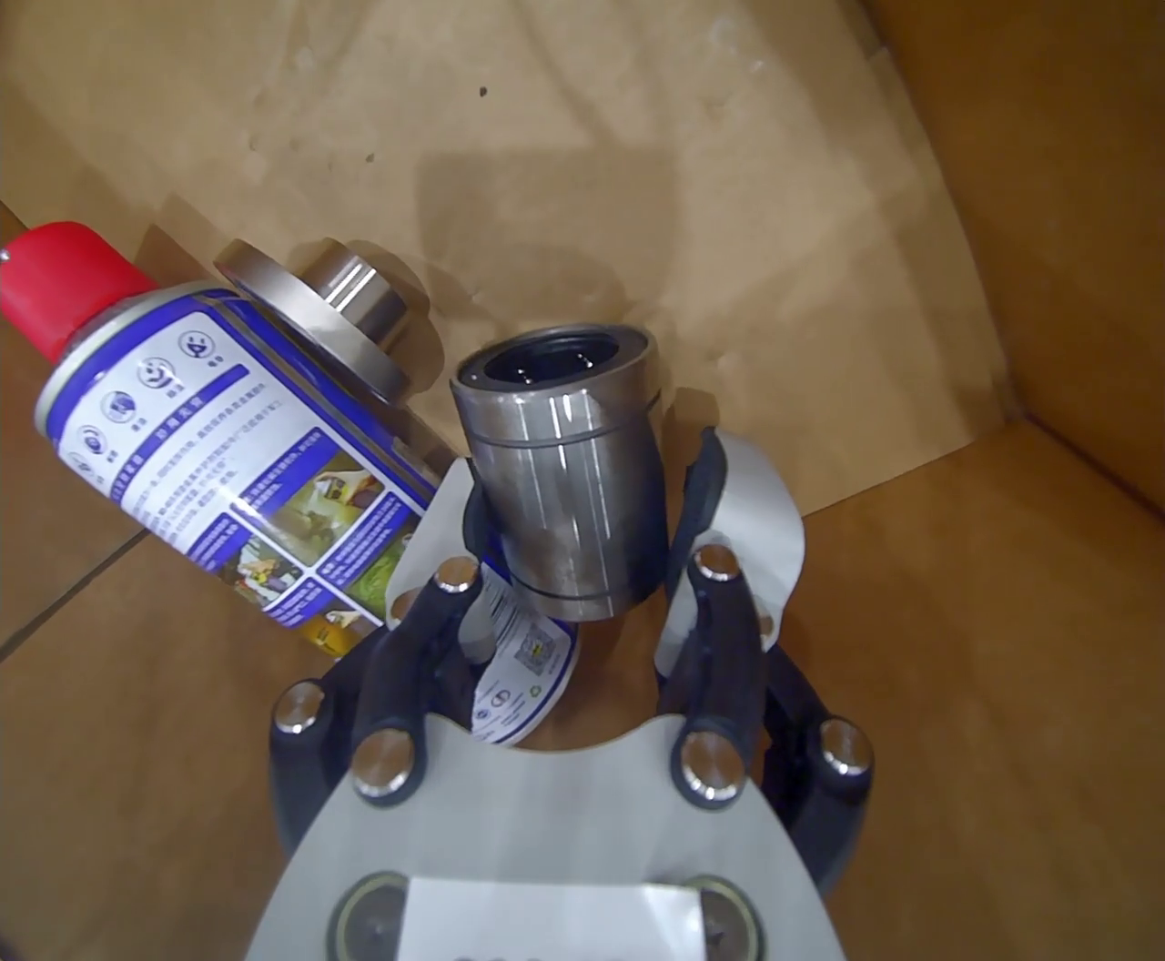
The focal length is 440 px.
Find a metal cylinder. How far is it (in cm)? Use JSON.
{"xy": [560, 409], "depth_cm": 8.3}
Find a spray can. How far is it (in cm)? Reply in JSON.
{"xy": [179, 401], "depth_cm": 9.4}
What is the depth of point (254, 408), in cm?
10.2
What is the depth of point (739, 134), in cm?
9.8
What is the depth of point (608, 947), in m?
0.042
